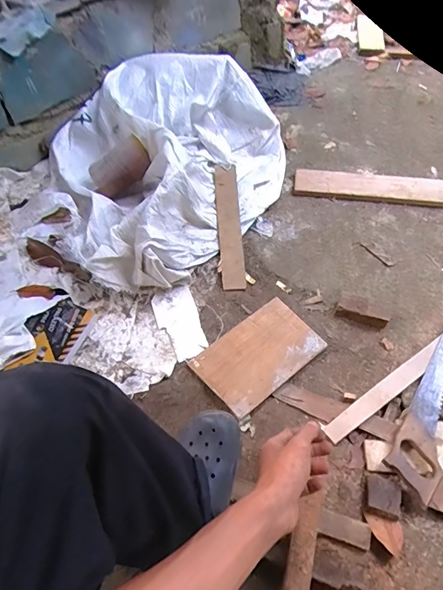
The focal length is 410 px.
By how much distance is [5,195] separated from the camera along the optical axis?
1319mm

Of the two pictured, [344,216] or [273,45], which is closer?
[344,216]

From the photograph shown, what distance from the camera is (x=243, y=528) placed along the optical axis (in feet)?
1.234

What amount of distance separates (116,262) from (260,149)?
63.4 centimetres

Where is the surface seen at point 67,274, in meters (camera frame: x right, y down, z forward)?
(-0.397, -0.052, 1.050)

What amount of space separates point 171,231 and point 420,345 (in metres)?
0.645

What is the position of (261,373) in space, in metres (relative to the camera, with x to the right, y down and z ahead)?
(0.087, 0.170, 0.878)

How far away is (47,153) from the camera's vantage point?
53.62 inches

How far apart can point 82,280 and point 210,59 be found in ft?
2.701

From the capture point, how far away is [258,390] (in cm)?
86.0

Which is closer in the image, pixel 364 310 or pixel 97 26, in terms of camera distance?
pixel 364 310

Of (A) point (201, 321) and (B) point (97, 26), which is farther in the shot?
(B) point (97, 26)

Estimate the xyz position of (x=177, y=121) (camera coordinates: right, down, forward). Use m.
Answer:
(-0.143, -0.557, 1.304)

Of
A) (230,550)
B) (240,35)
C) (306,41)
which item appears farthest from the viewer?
(306,41)

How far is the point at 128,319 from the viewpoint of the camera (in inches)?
38.96

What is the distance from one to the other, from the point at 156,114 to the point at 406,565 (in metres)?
1.309

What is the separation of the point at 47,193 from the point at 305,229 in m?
0.781

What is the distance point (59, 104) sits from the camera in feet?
4.440

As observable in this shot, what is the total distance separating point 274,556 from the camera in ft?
2.205

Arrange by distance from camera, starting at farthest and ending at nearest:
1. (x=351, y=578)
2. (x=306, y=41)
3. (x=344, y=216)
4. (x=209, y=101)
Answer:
(x=306, y=41) > (x=209, y=101) > (x=344, y=216) > (x=351, y=578)

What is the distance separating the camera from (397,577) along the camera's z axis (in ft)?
2.194

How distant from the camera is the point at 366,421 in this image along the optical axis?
0.819 m

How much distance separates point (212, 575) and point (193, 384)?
1.792 feet
